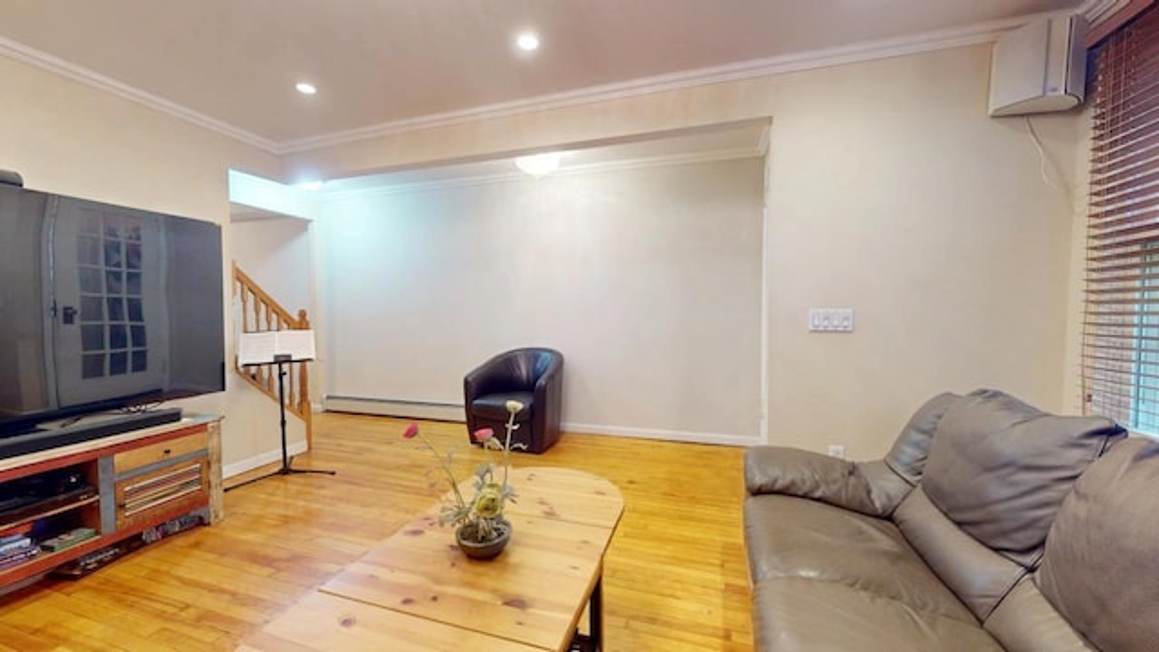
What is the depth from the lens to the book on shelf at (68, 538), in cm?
209.4
